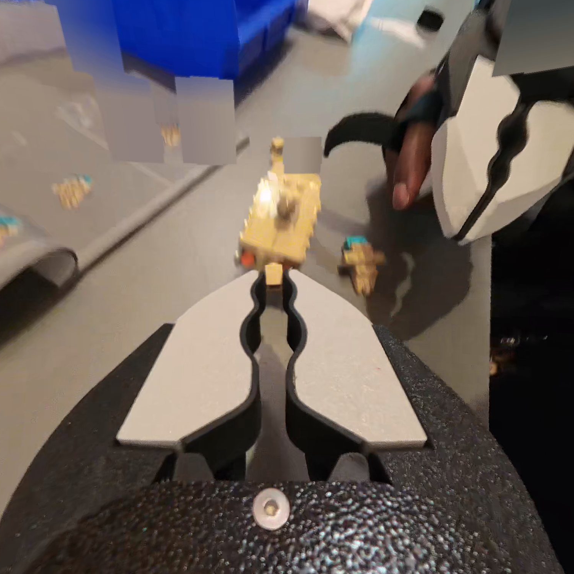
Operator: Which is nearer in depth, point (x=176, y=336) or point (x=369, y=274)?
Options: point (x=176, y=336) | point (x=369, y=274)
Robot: point (x=176, y=336)
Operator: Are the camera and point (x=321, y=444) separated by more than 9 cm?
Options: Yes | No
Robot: No
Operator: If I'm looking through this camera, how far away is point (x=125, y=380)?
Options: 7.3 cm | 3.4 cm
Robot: 7.3 cm
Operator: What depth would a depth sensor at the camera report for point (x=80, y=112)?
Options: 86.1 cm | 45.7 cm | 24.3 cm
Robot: 24.3 cm
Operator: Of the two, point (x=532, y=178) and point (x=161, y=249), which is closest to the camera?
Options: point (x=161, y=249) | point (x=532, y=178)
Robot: point (x=532, y=178)
